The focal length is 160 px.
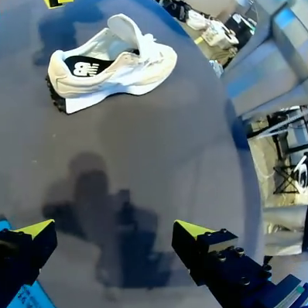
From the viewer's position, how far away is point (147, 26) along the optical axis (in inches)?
16.05

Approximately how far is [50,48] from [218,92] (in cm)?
47.6

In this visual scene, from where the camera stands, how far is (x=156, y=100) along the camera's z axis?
354 mm

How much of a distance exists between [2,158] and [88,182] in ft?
0.61

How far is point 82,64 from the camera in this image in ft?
0.78

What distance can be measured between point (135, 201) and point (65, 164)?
148 millimetres

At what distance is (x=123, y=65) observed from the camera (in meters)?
0.23

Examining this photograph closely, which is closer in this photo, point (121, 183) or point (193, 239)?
point (193, 239)

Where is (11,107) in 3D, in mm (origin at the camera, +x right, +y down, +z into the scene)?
(-289, -104, 235)

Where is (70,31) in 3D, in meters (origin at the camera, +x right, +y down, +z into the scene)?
(-0.205, -0.350, 0.316)

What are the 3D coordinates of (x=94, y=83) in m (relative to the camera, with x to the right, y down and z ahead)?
(-0.089, -0.115, 0.231)

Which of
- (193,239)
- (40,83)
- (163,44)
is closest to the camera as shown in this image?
(193,239)

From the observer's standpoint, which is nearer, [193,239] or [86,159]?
[193,239]

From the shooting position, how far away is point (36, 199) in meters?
0.23

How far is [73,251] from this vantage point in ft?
0.78

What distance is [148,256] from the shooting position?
28.8cm

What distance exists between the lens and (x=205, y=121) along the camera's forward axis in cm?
39.3

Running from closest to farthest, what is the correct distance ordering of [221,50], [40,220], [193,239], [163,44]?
[193,239] → [40,220] → [163,44] → [221,50]

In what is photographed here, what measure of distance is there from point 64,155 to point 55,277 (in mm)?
254

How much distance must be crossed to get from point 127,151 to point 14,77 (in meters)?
0.32

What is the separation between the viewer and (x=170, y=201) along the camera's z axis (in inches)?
12.75

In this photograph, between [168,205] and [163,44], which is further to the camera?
[163,44]

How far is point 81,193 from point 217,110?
38.8cm
